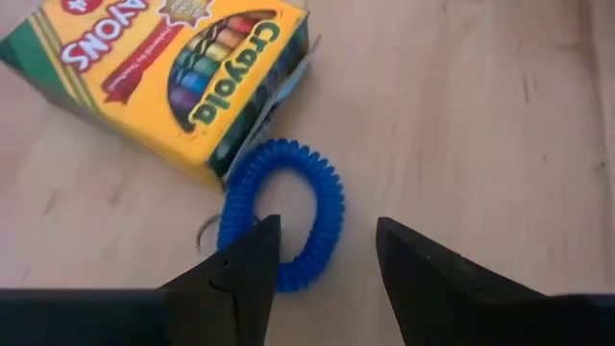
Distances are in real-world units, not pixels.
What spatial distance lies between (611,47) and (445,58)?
76mm

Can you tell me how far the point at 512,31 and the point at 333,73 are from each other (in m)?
0.088

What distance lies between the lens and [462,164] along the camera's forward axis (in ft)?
0.404

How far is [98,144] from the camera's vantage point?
0.129 m

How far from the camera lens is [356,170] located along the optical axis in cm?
12.3

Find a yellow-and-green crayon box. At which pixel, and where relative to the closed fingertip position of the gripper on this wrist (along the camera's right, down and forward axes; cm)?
(164, 71), offset (-6.1, -5.5, 0.2)

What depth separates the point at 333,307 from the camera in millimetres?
106

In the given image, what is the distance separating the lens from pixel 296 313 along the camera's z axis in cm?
10.6

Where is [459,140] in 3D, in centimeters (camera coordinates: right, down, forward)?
(6.3, -1.4, 12.7)

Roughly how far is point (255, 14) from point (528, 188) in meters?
0.125

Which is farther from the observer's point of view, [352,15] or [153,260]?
[352,15]

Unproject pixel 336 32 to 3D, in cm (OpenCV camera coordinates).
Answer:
(1.5, -6.7, 14.7)

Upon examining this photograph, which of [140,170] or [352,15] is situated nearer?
[140,170]

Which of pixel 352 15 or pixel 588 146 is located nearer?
pixel 588 146

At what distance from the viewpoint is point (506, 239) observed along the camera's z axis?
0.113 meters

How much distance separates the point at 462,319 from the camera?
2.34 inches

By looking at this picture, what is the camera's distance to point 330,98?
0.135 m

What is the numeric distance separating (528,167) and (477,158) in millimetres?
20
